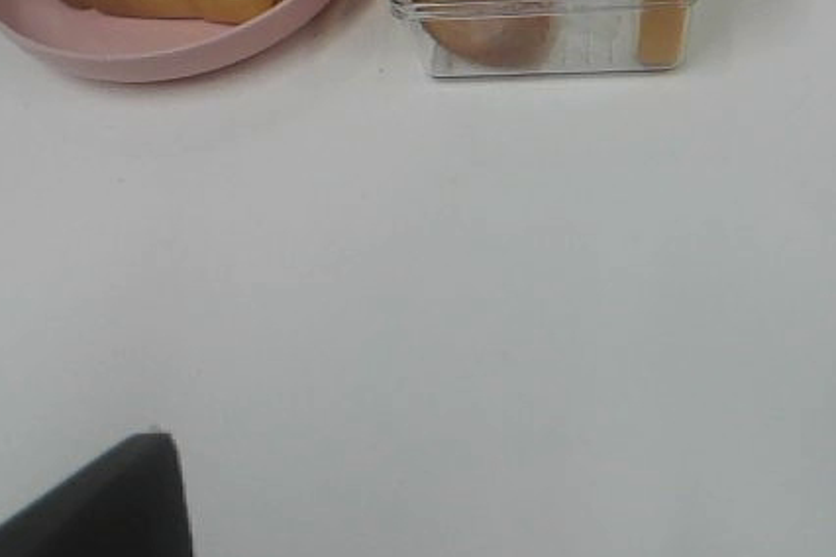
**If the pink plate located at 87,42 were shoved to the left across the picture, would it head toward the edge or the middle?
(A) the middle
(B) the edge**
(B) the edge

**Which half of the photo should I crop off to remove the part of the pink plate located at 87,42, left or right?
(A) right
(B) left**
(B) left

